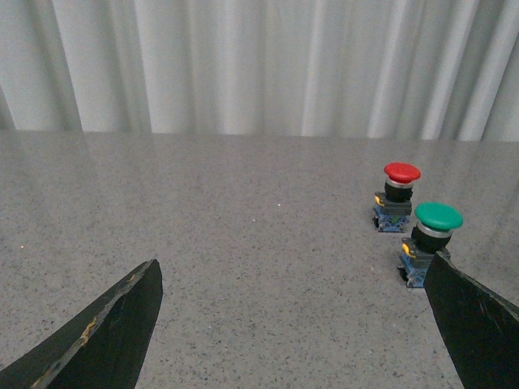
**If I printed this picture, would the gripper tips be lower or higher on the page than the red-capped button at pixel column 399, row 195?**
lower

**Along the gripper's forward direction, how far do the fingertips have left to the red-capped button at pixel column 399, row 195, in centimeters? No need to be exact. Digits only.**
23

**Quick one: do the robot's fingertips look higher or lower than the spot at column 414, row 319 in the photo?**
higher

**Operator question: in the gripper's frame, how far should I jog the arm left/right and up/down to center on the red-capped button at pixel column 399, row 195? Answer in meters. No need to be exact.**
right by 0.15, down by 0.11

